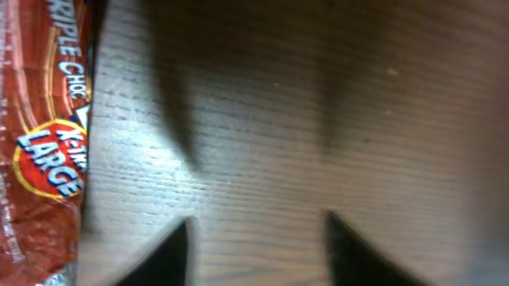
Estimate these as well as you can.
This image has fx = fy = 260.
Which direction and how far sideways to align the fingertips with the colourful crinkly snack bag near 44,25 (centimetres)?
left by 5.6 cm
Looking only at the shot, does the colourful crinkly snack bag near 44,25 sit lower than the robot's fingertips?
no
